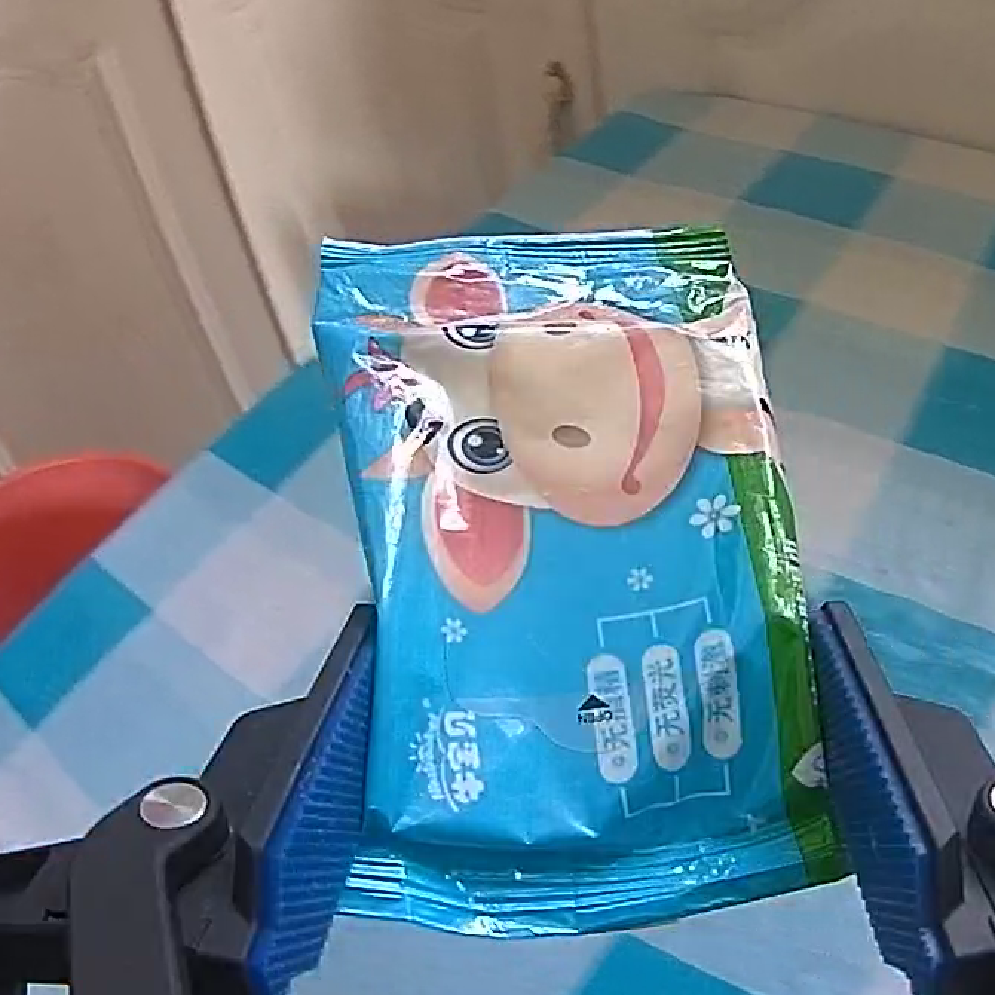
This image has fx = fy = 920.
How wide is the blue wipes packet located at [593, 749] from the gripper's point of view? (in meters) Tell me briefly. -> Measured across, the blue wipes packet located at [593, 749] comes to 0.057 m.
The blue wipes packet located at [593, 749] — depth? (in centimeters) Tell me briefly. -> From the lens, the blue wipes packet located at [593, 749] is about 10.7 cm away.
